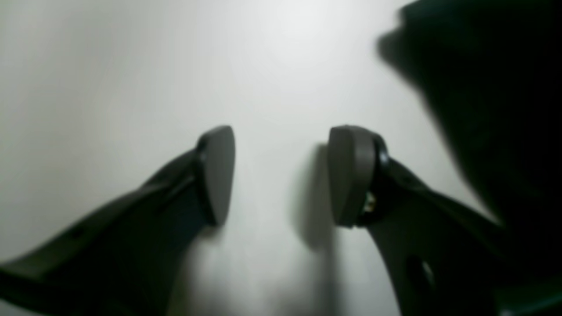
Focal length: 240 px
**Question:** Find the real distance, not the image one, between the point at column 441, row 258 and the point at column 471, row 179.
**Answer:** About 10.3 centimeters.

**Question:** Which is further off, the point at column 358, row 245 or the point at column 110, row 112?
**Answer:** The point at column 358, row 245.

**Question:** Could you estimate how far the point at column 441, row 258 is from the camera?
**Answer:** About 6.1 centimeters.

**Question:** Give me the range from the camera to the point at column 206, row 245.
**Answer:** About 13.1 centimeters.

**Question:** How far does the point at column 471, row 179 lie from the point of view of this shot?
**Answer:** About 13.7 centimeters.

